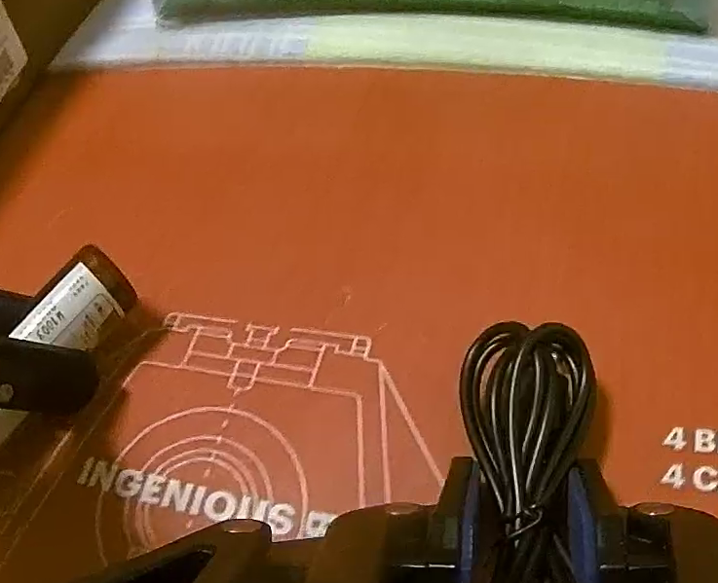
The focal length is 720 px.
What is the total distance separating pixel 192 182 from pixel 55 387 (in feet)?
0.33

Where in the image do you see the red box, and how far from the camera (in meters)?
[623, 215], 0.217 meters

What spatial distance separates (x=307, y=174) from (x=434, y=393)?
10.0cm

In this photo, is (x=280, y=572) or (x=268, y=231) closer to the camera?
(x=280, y=572)

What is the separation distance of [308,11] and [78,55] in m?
0.12

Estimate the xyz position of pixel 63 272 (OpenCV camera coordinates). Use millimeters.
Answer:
(-88, -6, 204)

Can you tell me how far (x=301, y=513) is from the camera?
0.580 ft

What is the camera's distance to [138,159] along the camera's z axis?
28.0 centimetres

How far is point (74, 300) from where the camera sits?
0.658ft

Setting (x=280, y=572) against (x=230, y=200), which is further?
(x=230, y=200)

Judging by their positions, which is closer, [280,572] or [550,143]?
[280,572]

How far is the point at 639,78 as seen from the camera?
0.845ft

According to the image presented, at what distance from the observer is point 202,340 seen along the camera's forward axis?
0.22 m

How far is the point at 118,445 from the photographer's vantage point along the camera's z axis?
20.0cm

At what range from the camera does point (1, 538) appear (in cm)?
18.8

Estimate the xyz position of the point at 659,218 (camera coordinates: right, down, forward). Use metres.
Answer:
(0.093, -0.023, 0.213)

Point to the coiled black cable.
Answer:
[526, 400]

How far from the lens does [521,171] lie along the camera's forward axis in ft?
0.78

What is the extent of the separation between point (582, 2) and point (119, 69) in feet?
0.70
